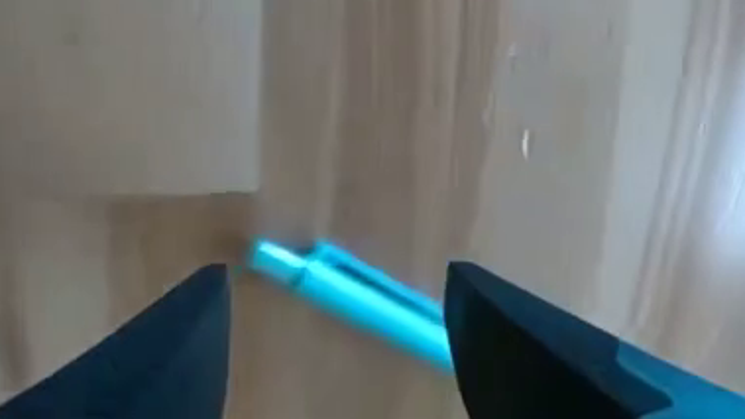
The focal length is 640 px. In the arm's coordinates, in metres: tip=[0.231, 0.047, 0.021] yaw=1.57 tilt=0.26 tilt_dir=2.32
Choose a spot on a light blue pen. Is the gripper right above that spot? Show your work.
Light blue pen: pixel (354, 290)
Going straight down, the gripper lands at: (306, 237)
Error right in the image ≈ 0.010 m
Error up in the image ≈ -0.012 m
Image right, in the arm's axes = (cos(yaw), sin(yaw)) = (cos(1.57), sin(1.57)) = (0.001, 1.000)
Image up, in the arm's axes = (-sin(yaw), cos(yaw)) = (-1.000, 0.001)
Move = error right · image right + error up · image up = 0.010 · (0.001, 1.000) + (-0.012) · (-1.000, 0.001) = (0.012, 0.010) m
New position = tip + move = (0.231, 0.047) + (0.012, 0.010) = (0.243, 0.057) m
Length of the move = √(0.012² + 0.010²) = 0.016 m
Lined up (within 0.02 m)? 0.016 < 0.02, so yes
